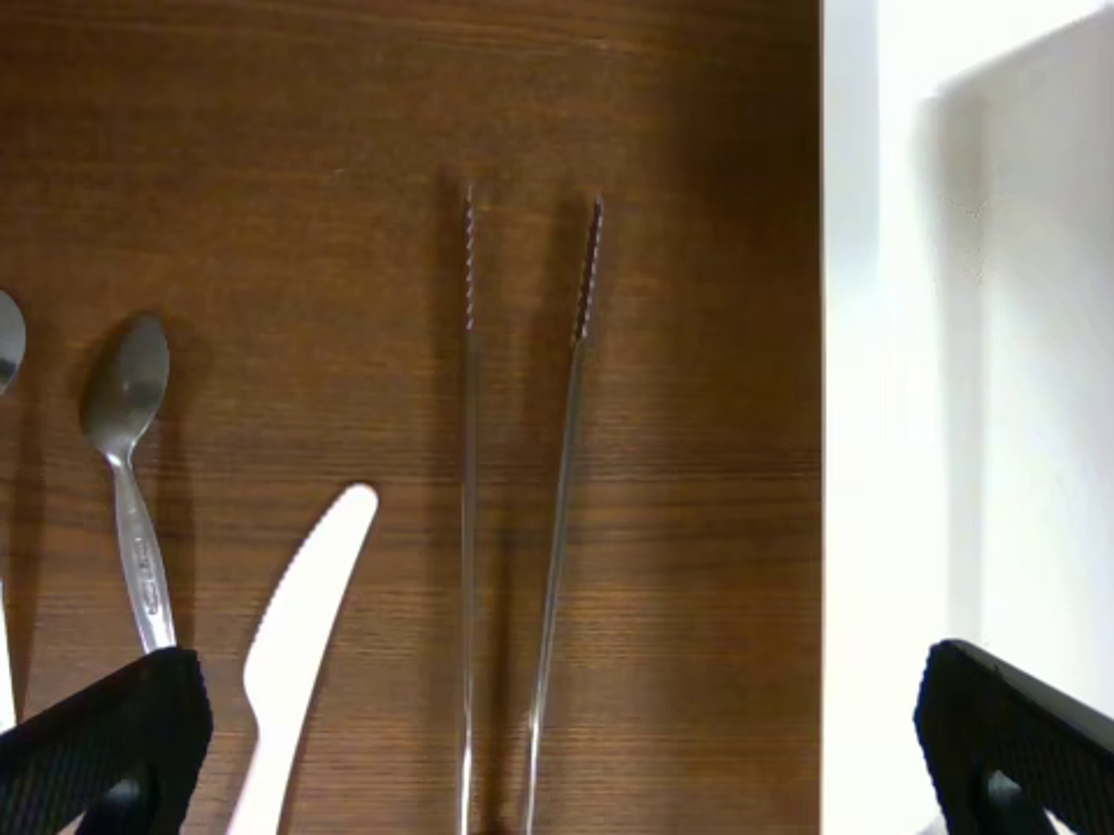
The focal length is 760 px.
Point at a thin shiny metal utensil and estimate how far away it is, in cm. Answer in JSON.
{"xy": [595, 235], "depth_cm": 24.8}
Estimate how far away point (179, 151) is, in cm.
23.7
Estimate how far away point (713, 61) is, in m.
0.253
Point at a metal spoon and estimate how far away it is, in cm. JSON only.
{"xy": [126, 390], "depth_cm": 23.4}
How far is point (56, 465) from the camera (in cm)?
23.3
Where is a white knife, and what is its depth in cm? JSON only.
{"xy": [291, 641], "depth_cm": 23.8}
